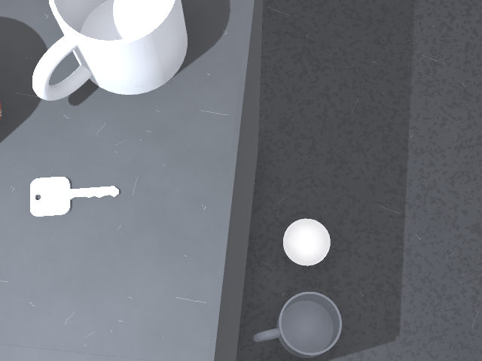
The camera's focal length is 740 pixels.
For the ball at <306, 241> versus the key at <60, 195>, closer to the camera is the key.
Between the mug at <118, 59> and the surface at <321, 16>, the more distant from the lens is the surface at <321, 16>.
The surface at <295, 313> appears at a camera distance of 107.6 cm.
